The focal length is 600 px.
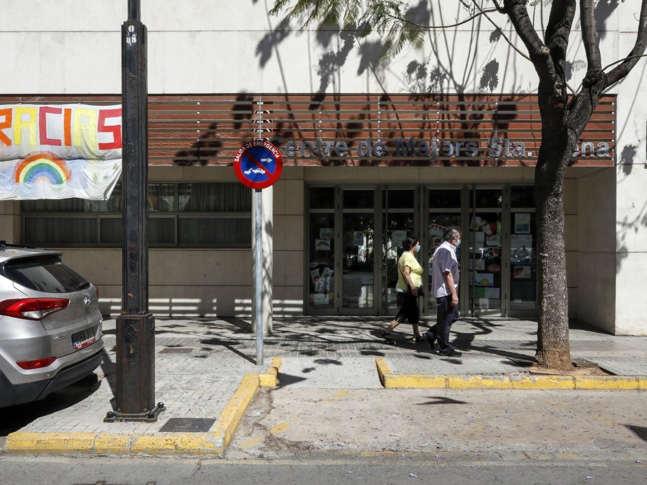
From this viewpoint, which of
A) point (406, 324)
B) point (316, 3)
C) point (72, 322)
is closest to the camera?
point (72, 322)

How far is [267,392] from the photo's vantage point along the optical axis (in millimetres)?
7097

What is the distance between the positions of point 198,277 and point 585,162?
7.58m

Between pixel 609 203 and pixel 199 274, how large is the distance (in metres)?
7.84

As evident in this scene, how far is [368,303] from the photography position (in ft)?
41.2

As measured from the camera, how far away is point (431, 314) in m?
12.7

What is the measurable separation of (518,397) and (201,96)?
284 inches

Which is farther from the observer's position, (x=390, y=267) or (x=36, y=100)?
(x=390, y=267)

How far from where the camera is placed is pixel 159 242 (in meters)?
12.3

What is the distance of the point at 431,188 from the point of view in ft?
41.2

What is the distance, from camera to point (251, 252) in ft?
38.9

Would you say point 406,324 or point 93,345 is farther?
point 406,324

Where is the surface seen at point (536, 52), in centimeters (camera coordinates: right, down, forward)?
(263, -235, 742)

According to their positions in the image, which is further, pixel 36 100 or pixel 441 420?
pixel 36 100

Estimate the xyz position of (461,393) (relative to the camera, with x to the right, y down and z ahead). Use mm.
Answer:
(1633, 1789, 7101)

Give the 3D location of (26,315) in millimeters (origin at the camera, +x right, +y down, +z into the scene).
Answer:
(-2589, 638, 5140)

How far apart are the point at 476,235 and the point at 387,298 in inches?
89.2

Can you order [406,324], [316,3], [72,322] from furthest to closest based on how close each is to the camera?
[406,324] > [316,3] > [72,322]

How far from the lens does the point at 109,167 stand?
10.0m

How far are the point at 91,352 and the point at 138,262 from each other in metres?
1.28

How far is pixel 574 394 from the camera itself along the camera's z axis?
708 cm

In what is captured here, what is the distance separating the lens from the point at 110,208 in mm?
12257

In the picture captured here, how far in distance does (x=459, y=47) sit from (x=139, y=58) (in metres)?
6.78
